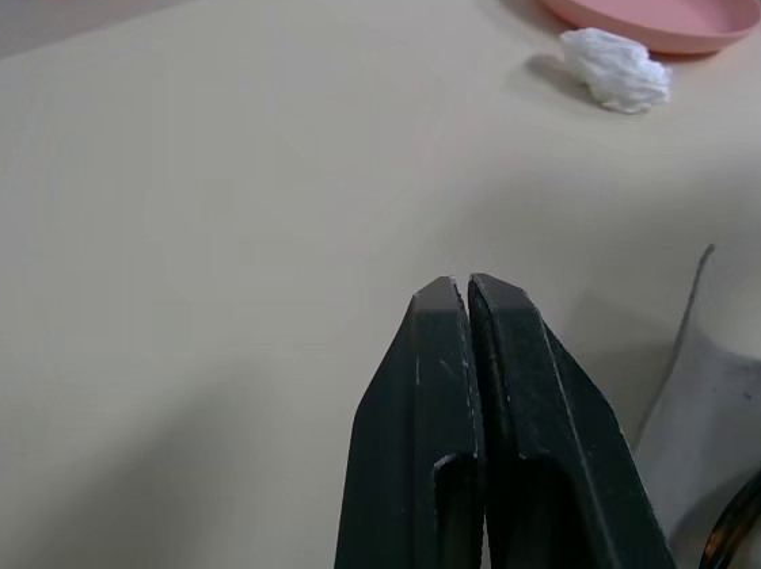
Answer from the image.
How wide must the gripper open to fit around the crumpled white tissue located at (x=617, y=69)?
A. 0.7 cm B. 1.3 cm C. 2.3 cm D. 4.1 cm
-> D. 4.1 cm
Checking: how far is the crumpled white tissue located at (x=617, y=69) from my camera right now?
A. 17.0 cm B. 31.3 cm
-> B. 31.3 cm
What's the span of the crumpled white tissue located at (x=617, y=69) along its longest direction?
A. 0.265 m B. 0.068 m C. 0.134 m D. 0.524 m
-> B. 0.068 m
